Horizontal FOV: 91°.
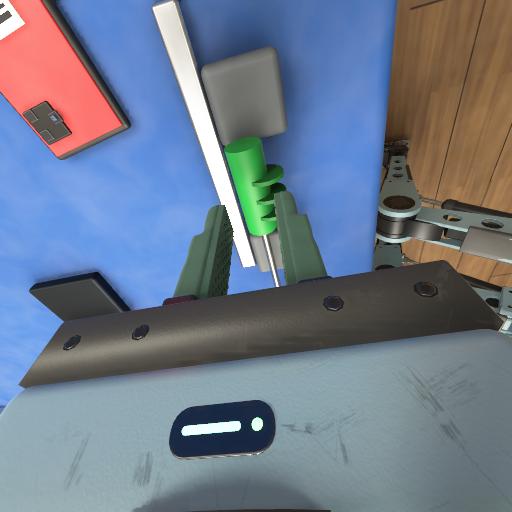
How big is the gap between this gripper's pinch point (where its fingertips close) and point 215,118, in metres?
0.08

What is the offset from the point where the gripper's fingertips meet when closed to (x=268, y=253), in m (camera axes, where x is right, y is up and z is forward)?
(0.014, -0.024, 0.083)

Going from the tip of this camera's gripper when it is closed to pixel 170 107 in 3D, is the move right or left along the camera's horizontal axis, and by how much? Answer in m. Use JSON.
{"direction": "left", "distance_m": 0.064}

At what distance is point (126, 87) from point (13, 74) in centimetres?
7.1

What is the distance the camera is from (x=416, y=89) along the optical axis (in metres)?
0.81

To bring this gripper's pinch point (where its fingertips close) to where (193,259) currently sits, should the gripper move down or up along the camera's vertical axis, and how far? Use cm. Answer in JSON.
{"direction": "down", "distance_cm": 2.8}

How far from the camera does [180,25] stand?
0.15 metres

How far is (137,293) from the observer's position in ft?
1.06

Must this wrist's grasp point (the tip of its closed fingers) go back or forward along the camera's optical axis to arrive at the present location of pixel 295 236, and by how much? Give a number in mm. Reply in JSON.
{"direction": "back", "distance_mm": 46}

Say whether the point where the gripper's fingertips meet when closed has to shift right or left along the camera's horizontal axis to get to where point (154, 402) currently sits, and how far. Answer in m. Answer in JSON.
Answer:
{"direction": "left", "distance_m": 0.018}

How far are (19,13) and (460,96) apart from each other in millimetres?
1127

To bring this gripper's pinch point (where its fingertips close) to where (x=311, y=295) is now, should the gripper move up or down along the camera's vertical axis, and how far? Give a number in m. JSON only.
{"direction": "down", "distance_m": 0.036}

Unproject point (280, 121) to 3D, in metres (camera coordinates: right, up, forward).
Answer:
(0.017, 0.093, 0.172)

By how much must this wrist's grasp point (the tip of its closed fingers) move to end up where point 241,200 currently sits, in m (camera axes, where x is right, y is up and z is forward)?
(-0.009, 0.016, 0.039)

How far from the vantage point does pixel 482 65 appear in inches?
30.35

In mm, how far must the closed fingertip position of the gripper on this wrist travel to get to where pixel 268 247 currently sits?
81

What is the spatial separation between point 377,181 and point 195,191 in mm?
172

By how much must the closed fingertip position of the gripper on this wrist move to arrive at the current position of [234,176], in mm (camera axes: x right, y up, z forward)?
(-13, 30, 25)

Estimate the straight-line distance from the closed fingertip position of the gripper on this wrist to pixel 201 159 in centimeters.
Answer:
9.9

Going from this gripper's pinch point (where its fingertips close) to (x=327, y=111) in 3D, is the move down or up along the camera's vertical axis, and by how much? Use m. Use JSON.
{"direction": "up", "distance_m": 0.087}
